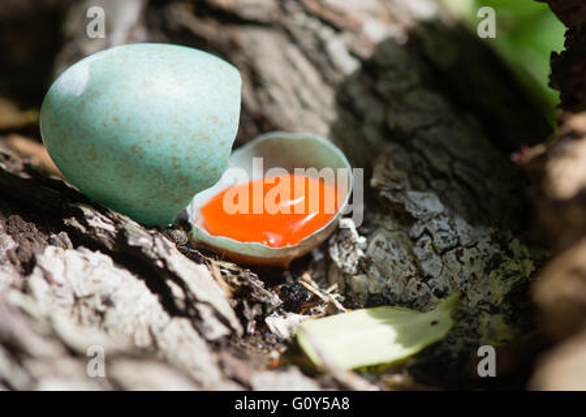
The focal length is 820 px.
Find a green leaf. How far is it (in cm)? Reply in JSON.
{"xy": [375, 334], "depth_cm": 8.4}
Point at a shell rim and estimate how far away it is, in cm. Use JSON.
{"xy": [304, 240], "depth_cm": 9.4}
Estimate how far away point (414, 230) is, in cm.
9.7
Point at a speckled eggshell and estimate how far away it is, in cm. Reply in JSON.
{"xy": [142, 127], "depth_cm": 8.6}
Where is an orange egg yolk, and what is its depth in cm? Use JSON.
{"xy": [271, 210], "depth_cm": 9.7}
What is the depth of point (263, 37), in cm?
11.9
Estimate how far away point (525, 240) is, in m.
0.10
